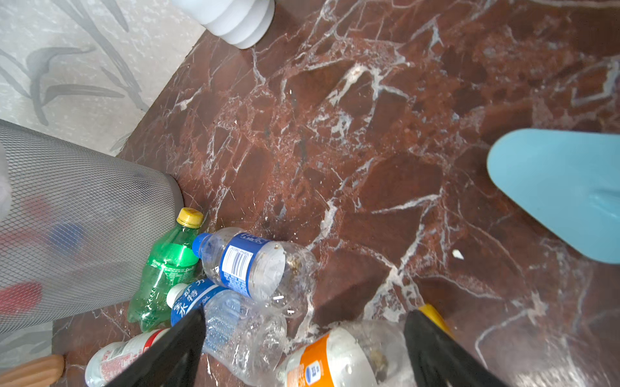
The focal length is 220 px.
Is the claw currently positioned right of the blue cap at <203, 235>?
yes
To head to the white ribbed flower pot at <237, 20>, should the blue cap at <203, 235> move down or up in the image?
up
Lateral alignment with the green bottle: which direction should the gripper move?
left
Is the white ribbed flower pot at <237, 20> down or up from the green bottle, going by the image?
up
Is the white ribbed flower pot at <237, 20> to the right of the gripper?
no
